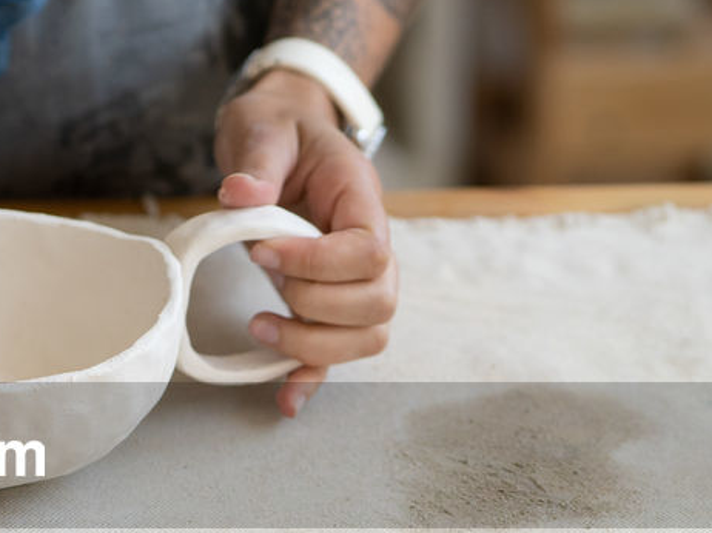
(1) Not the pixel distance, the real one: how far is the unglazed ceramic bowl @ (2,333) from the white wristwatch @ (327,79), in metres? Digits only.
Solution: 0.214
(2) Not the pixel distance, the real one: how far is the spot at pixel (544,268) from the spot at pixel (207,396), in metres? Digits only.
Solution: 0.193
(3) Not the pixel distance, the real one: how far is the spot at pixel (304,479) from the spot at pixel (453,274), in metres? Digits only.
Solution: 0.196
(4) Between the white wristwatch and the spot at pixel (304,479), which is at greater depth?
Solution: white wristwatch
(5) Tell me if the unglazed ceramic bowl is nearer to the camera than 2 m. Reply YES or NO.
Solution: YES
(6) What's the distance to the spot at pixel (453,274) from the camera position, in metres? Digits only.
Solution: 1.120
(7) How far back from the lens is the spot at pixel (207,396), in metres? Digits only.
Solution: 1.030
